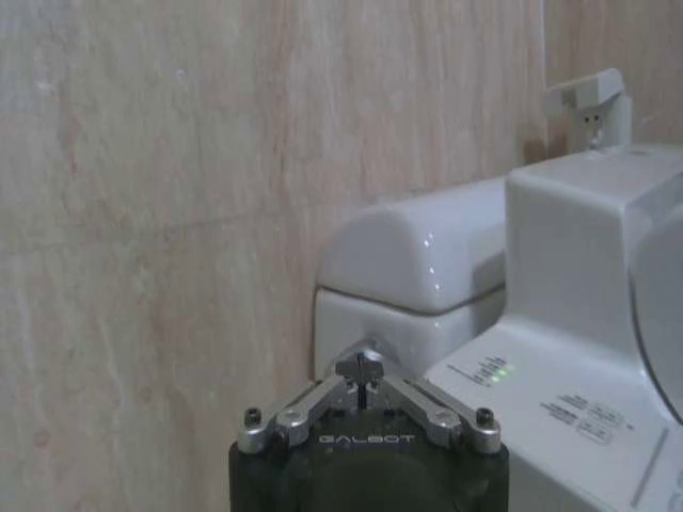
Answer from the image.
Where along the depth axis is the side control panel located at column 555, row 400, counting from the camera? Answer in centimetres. 17.0cm
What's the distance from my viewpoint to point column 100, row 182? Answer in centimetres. 27.6cm
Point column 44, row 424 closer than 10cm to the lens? No
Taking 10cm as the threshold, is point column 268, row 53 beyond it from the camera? Yes
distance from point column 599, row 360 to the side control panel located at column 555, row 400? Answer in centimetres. 4.1cm
